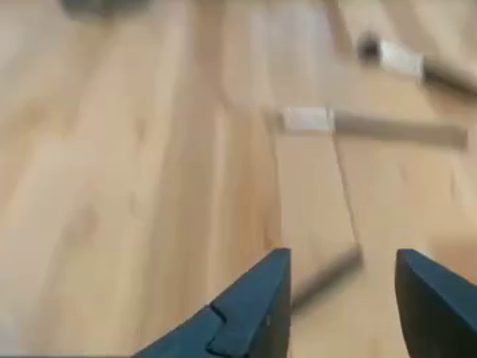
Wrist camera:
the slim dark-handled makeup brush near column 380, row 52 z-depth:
0.43 metres
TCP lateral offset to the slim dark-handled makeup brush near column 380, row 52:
0.06 metres right
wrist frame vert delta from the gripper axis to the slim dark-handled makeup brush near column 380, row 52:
0.04 metres up
